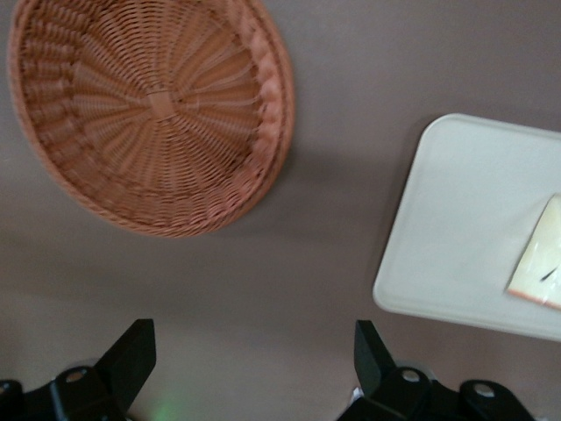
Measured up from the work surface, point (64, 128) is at 23 millimeters.
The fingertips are 275 millimeters off the work surface.
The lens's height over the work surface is 408 millimeters.
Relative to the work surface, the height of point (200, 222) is 48 millimeters.
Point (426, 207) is 0 millimeters above the work surface.
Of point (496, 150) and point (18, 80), point (496, 150) is lower.
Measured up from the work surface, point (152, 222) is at 43 millimeters.
